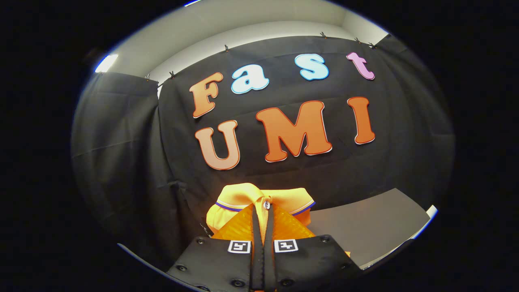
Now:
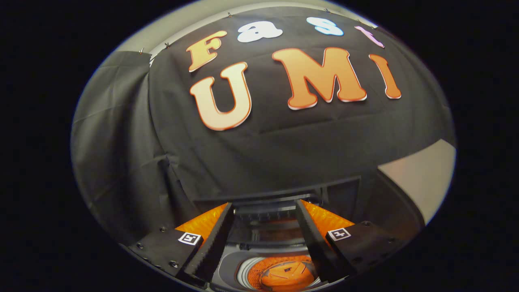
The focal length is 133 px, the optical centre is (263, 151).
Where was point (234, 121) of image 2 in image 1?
[228, 165]
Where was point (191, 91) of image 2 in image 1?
[196, 136]
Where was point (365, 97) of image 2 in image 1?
[330, 149]
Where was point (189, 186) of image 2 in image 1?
[192, 205]
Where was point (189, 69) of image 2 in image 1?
[194, 116]
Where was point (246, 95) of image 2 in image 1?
[236, 148]
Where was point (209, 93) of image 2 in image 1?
[209, 141]
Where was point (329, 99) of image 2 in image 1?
[297, 155]
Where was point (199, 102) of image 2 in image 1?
[202, 146]
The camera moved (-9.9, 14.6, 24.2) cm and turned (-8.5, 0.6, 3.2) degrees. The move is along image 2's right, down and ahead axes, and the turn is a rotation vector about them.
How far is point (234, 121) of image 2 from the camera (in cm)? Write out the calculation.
In image 1: (228, 165)
Lens distortion: too large to triangulate
Depth by eye ≈ 57.6 cm
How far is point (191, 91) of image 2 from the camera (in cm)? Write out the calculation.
In image 1: (196, 136)
Lens distortion: too large to triangulate
Depth by eye ≈ 55.8 cm
